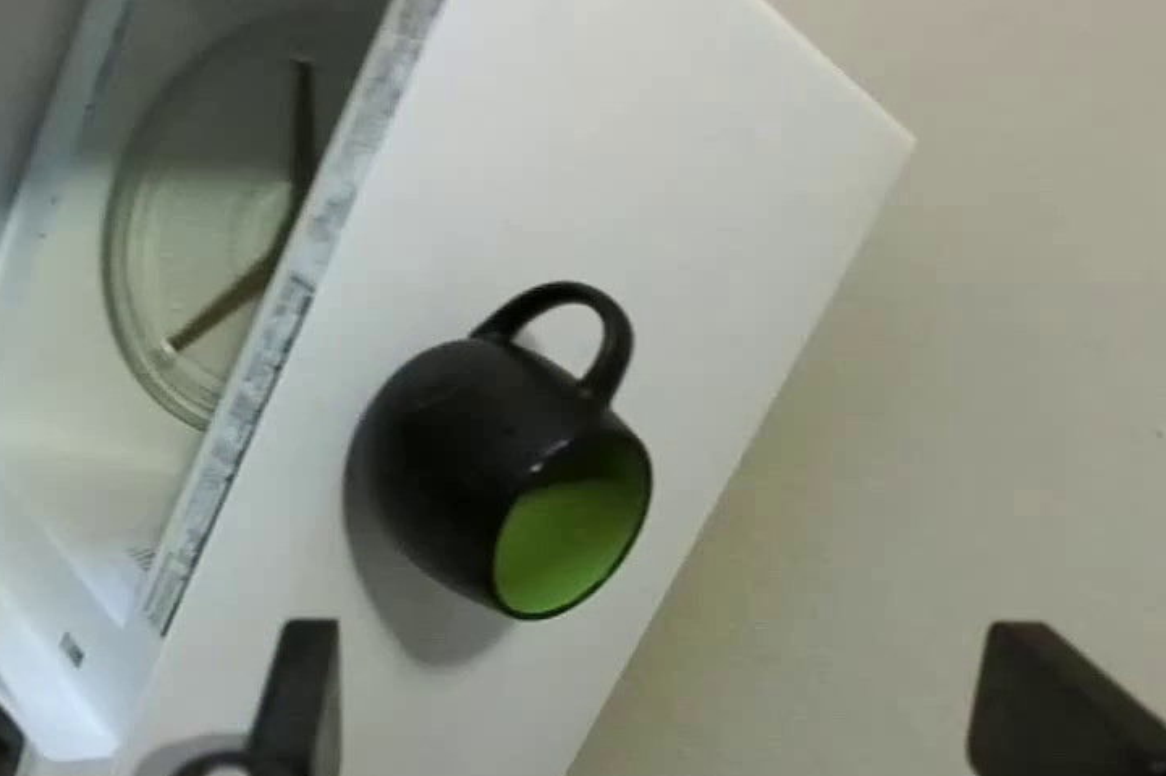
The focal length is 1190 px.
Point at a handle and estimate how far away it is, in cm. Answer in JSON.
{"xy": [552, 296], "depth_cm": 52.8}
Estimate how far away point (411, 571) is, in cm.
60.3
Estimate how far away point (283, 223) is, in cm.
77.8
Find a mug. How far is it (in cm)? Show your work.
Location: (494, 458)
Opposite edges: (451, 343), (611, 573)
Apparent size = sqrt((611 - 451)^2 + (573 - 343)^2) = 280 px
True size: about 12.0 cm
Depth = focal length * true size / apparent size = 1190 * 12.0 / 280 = 51.0 cm
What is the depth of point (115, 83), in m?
0.683
